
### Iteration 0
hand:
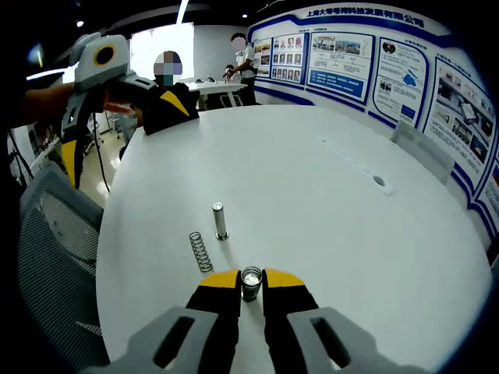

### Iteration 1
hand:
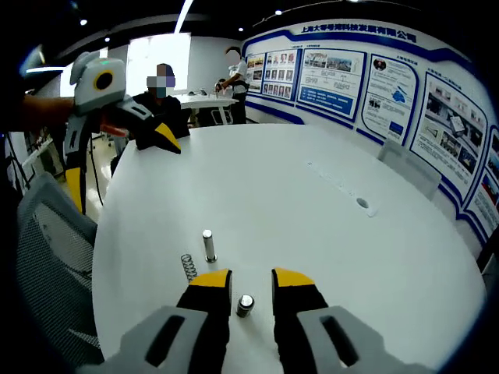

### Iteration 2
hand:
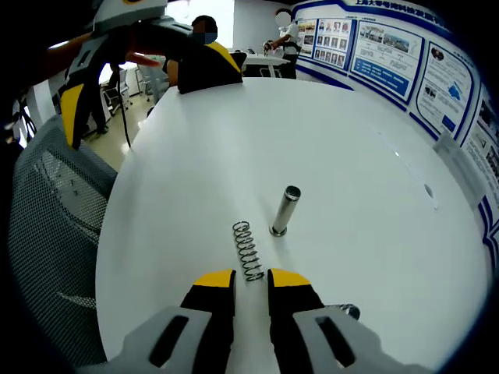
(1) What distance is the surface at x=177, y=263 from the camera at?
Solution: 0.4 feet.
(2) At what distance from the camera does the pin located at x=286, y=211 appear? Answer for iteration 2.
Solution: 0.4 feet.
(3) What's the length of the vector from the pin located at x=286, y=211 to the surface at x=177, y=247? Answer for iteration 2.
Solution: 0.3 feet.
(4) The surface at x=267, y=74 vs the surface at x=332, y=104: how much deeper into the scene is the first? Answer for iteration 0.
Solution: 3.6 feet.
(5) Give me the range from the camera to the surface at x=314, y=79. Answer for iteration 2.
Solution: 9.0 feet.
